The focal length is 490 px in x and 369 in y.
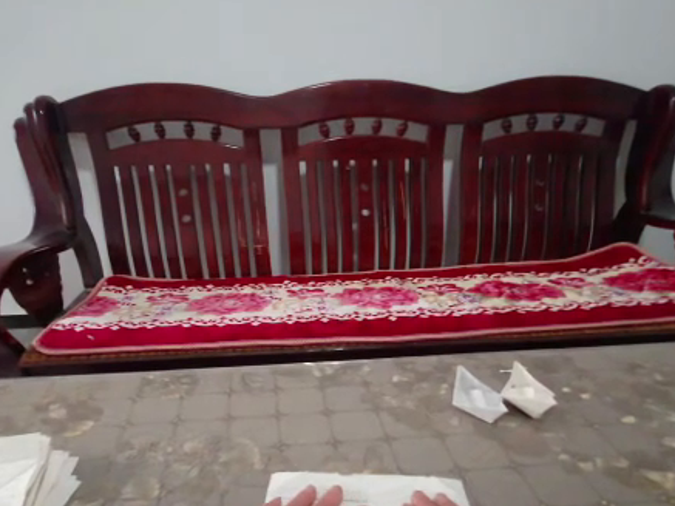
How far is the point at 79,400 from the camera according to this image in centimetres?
55.4

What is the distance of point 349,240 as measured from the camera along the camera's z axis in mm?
1433

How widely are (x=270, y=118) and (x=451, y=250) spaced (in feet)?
2.305

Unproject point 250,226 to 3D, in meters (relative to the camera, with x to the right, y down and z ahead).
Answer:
(-0.249, -0.093, 1.381)

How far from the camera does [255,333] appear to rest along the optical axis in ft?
3.181

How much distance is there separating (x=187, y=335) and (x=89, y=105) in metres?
0.836

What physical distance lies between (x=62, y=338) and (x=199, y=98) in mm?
855

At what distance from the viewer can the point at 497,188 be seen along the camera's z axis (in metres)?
1.464

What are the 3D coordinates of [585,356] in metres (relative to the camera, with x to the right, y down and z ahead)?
(0.347, 0.197, 0.686)

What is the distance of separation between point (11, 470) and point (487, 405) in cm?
48.7

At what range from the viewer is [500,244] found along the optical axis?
150.3cm

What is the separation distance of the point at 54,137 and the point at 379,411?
1.205 meters

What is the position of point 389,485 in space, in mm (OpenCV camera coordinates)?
(48, 287, 416)

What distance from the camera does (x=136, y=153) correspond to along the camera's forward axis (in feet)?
4.309

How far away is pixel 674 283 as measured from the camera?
128.4 cm

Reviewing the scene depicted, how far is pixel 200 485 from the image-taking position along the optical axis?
414mm

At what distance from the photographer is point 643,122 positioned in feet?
4.791

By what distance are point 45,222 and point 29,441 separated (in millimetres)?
1020
